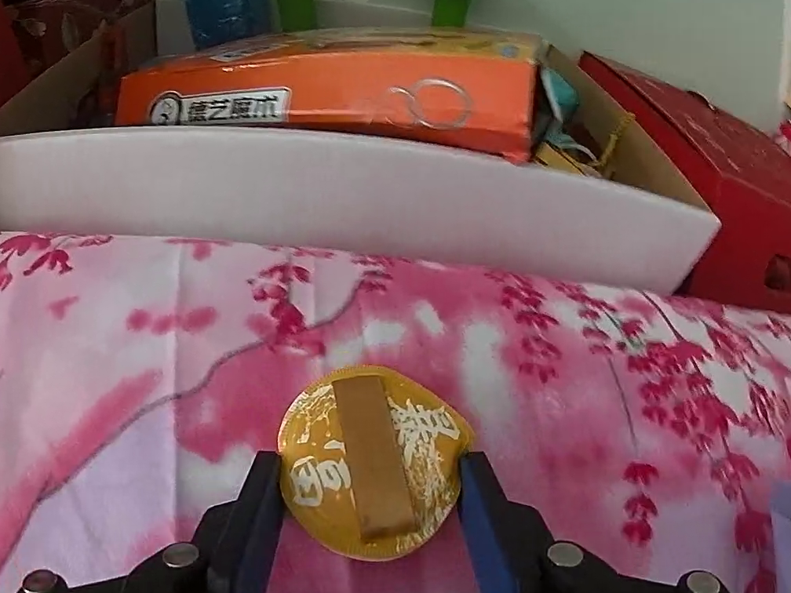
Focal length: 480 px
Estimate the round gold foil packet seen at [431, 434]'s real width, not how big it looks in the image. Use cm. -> 4.8 cm
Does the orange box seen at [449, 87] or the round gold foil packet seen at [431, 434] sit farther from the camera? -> the orange box
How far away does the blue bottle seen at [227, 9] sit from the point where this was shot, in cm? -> 33.4 cm
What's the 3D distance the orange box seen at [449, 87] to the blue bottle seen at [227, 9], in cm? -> 28.5 cm
